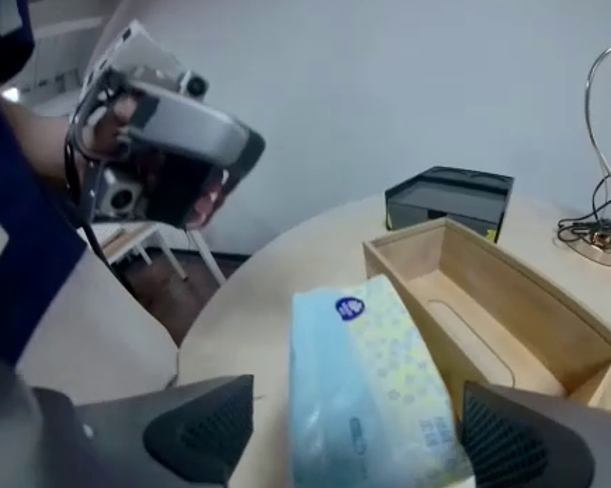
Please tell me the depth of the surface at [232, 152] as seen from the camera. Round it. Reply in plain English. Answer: About 9 cm.
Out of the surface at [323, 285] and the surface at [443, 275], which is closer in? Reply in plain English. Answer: It's the surface at [443, 275].
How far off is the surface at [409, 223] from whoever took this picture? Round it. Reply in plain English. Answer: Estimated at 35 cm.
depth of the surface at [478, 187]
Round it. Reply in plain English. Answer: About 34 cm.
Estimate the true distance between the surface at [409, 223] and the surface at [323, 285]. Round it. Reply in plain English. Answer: Around 19 cm, point to point.
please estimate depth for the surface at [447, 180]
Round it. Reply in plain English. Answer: 39 cm or so.
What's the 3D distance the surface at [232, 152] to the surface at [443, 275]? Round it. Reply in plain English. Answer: Roughly 27 cm in a straight line.
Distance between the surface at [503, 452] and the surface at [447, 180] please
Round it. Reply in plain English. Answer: Somewhere around 49 cm.
